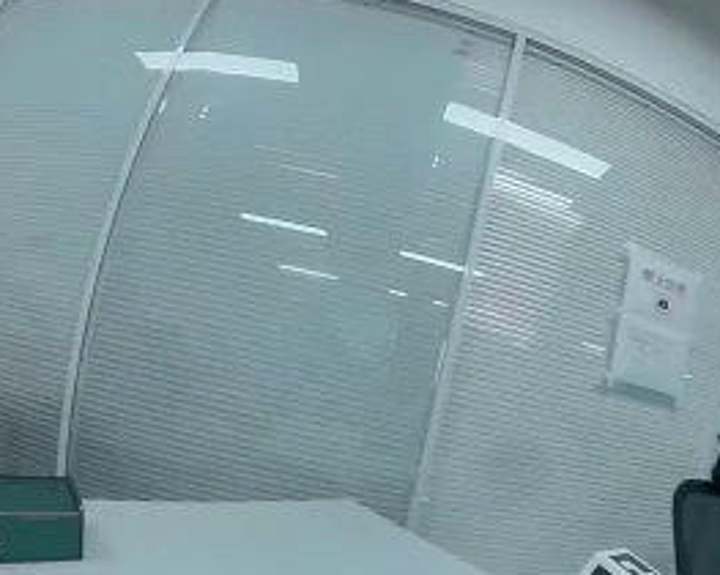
Tell me whether pixel <193, 529> is closer to the camera than pixel <247, 234>.
A: Yes
B: No

A

What's nearer the camera in this picture, pixel <521, 499> or pixel <499, 102>?
A: pixel <521, 499>
B: pixel <499, 102>

A

what depth is pixel <381, 247> at
A: 66.5 centimeters
B: 207.7 centimeters
C: 117.5 centimeters
D: 37.6 centimeters

C

How far away does pixel <297, 316> sit from the point where this was shot?
A: 19.5 centimeters
B: 113.3 centimeters
C: 35.1 centimeters
D: 63.1 centimeters

B

Find the distance between pixel <247, 264> and the camera.
A: 115.9 centimeters
B: 81.7 centimeters

A

Distance between pixel <297, 316> and pixel <247, 234> please
A: 38.4 centimeters
B: 18.7 centimeters
C: 26.8 centimeters
D: 55.0 centimeters

C

